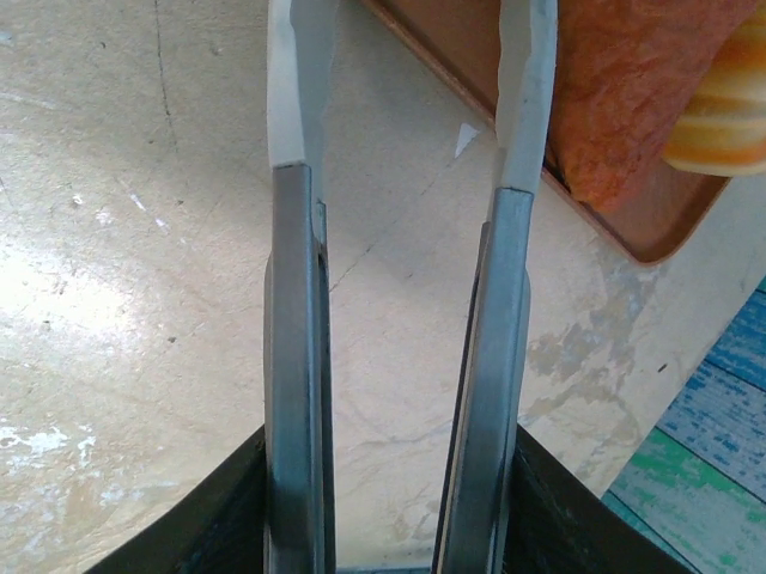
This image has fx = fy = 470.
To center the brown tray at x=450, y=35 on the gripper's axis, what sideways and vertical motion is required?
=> 2.1 cm to the right; 7.5 cm up
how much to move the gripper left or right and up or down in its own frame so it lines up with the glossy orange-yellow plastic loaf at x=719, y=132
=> 14.8 cm to the right; 3.7 cm up
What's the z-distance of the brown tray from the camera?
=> Roughly 16.4 cm
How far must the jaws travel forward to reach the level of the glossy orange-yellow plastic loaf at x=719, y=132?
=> Roughly 14.9 cm
